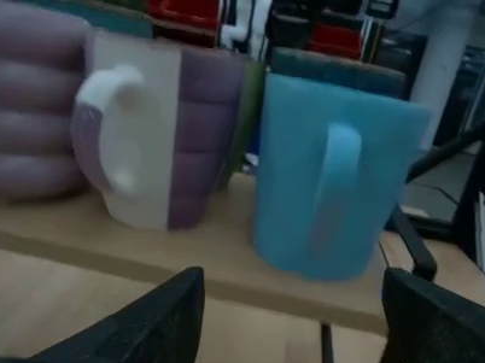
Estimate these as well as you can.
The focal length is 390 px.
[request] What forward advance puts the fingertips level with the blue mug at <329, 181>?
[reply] About 6.2 centimetres, forward only.
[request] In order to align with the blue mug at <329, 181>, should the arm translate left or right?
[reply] Right.
